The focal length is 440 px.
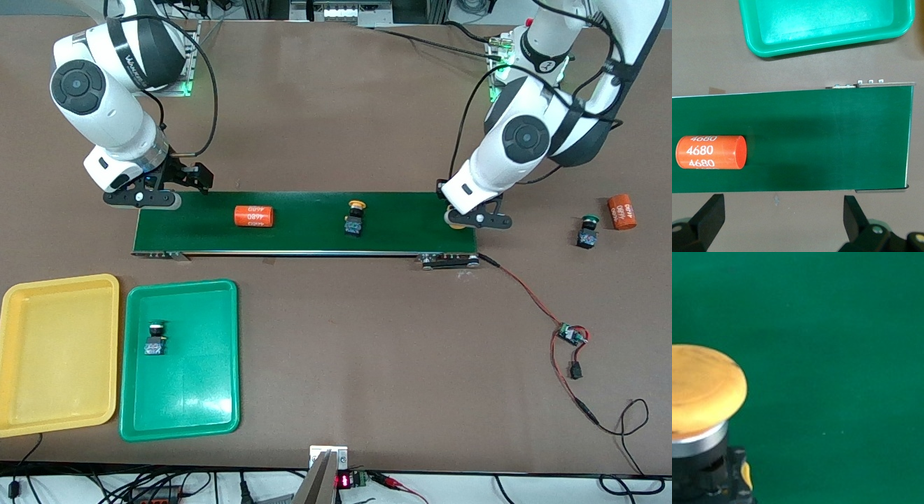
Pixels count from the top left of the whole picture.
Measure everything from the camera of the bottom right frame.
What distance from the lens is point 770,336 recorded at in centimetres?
18.8

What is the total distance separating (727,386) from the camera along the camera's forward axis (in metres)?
0.119

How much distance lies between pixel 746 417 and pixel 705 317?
0.049 metres

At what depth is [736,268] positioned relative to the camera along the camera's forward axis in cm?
17.6

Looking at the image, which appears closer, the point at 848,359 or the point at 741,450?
the point at 741,450

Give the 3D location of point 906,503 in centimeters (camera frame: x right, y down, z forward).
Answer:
(5.2, 6.2, 23.1)

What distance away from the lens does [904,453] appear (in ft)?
0.726

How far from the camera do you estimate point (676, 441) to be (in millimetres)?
114

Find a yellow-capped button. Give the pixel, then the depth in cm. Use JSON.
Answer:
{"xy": [676, 390], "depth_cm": 11.4}

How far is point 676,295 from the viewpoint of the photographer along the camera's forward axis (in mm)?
173

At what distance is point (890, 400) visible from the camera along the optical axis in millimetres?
211

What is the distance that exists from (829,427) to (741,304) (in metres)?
0.071

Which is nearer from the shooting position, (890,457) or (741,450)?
(741,450)

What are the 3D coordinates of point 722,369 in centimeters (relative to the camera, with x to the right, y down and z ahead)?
(-2.2, -0.3, 12.4)

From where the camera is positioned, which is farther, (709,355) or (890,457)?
(890,457)

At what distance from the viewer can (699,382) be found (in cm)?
11.8

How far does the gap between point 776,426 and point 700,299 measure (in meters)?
0.068

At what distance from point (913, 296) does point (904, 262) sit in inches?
0.60
